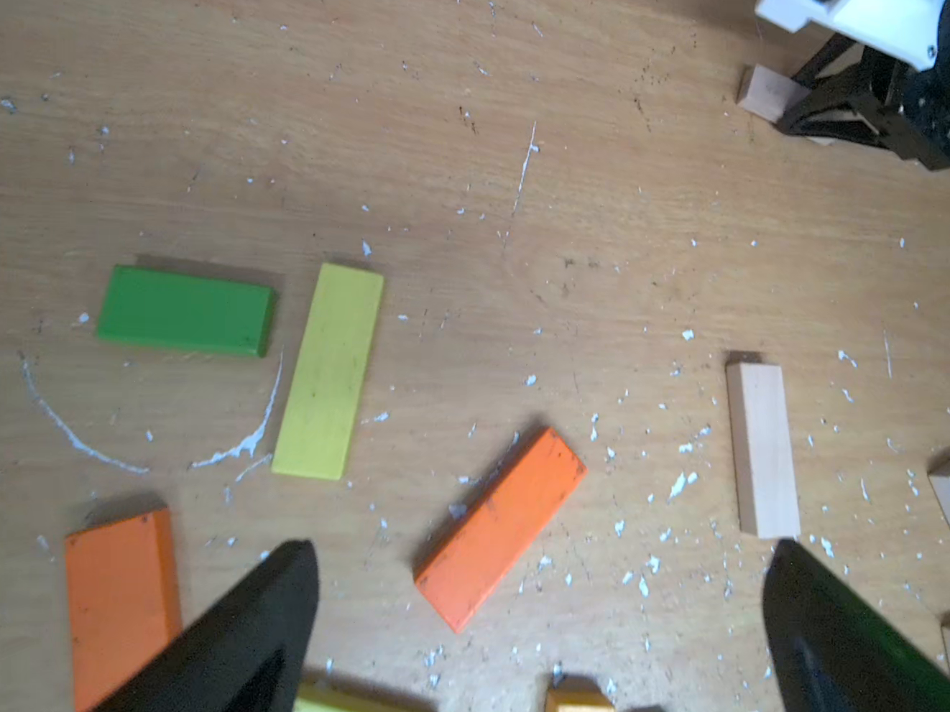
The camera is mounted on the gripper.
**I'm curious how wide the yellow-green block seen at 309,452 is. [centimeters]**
2.9 cm

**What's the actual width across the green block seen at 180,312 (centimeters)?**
2.9 cm

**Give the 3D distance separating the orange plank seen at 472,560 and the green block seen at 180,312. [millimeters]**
163 mm

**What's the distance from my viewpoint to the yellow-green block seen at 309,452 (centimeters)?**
20.9 cm

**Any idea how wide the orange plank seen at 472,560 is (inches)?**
1.2 in

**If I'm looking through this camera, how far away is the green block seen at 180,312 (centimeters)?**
20.6 cm

